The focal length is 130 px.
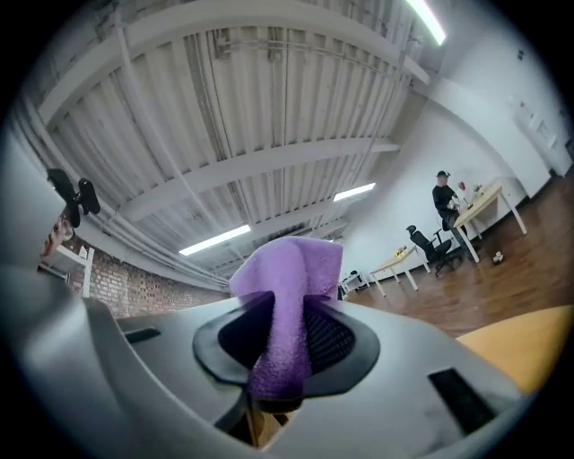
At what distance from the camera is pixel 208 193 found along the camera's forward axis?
6.110ft

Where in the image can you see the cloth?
(291, 304)

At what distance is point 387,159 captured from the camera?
2.596 metres

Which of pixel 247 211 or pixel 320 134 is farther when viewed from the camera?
pixel 247 211

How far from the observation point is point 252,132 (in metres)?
1.414

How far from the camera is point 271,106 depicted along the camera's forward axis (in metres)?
1.226

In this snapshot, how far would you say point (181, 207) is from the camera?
1.800 meters

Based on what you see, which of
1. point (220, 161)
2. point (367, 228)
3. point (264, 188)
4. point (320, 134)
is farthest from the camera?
point (367, 228)

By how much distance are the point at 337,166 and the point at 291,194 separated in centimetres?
112.9

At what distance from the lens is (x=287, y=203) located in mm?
2903

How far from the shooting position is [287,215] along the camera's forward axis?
3.142 metres

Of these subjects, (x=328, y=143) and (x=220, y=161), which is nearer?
(x=220, y=161)

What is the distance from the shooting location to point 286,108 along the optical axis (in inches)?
51.71

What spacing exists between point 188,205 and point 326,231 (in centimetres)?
406.9

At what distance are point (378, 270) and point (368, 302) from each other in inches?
37.77

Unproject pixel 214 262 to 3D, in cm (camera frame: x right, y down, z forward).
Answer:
(-222.1, 103.8, 367.0)

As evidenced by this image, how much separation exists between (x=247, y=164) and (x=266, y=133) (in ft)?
1.575

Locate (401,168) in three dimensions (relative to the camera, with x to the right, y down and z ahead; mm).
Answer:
(2592, -1356, 2401)
